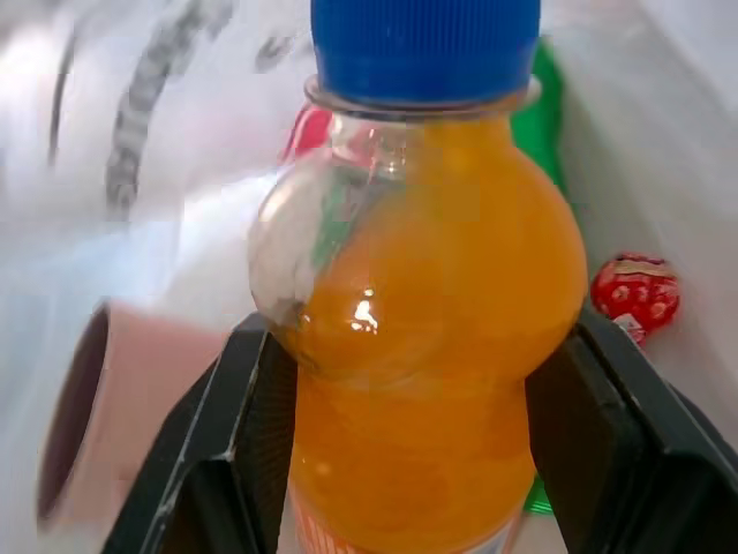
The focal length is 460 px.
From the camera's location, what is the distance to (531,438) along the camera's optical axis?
0.273 feet

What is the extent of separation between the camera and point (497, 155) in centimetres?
6.6

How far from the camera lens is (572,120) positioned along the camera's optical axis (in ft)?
0.705

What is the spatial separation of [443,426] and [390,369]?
0.61 inches

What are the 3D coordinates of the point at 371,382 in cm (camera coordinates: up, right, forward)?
(-1.6, 0.1, 7.0)

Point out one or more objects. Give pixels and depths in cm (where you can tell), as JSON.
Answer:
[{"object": "orange juice bottle", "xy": [420, 335]}, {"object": "green snack packet", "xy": [554, 114]}, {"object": "small red sweet", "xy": [635, 296], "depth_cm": 15.2}]

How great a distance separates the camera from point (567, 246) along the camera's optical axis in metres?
0.071

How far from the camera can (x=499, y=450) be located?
0.083 m

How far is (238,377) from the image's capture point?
6.7cm

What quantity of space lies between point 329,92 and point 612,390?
0.058m

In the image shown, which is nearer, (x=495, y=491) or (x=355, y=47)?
(x=355, y=47)

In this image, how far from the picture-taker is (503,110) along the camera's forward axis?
0.204 ft

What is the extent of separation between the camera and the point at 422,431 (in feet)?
0.246

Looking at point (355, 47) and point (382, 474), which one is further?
point (382, 474)

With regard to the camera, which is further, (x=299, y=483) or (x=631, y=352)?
(x=299, y=483)

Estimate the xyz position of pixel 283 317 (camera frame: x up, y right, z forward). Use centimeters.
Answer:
(-0.7, -1.3, 7.2)

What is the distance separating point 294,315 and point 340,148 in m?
0.027
